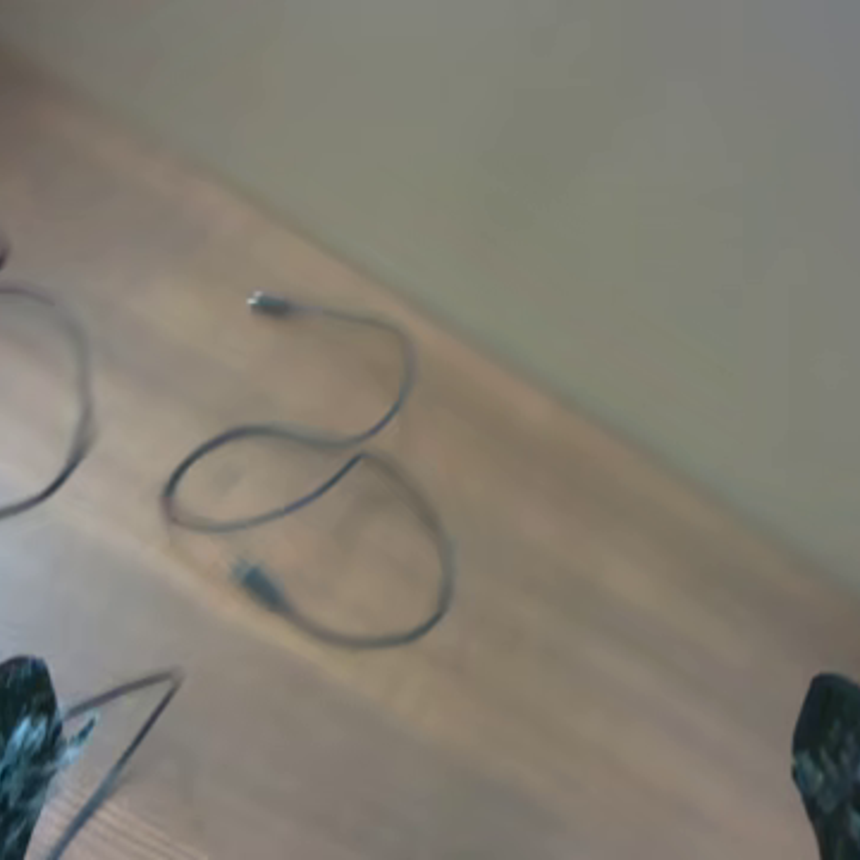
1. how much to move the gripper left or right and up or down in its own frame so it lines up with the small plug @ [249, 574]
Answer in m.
left 0.122 m, then down 0.231 m
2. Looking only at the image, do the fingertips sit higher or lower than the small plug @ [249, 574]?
lower
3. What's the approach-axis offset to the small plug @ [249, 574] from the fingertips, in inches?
roughly 13.3 in
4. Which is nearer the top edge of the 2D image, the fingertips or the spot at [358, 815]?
the fingertips
